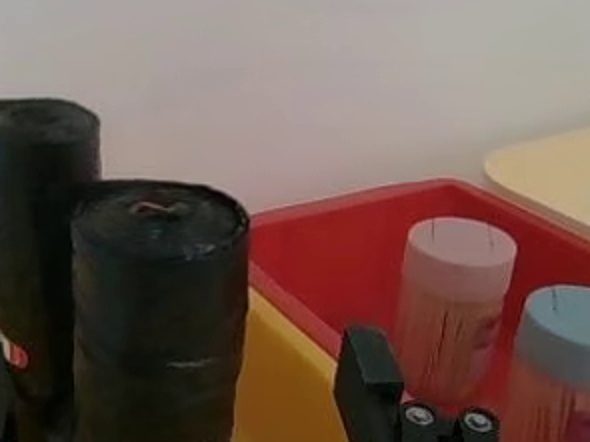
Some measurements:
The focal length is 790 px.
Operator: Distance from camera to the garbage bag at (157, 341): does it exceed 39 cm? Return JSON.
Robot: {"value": false}
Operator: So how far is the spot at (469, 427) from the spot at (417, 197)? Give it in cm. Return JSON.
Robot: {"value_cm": 34}
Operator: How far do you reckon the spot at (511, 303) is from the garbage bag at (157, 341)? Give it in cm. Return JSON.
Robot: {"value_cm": 31}
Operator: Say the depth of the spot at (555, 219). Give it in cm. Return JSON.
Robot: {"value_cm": 45}
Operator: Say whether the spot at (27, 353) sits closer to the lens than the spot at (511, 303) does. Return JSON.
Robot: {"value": true}
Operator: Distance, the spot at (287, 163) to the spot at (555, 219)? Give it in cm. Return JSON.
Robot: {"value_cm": 17}
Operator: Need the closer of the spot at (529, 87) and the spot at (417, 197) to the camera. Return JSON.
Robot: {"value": "spot at (417, 197)"}
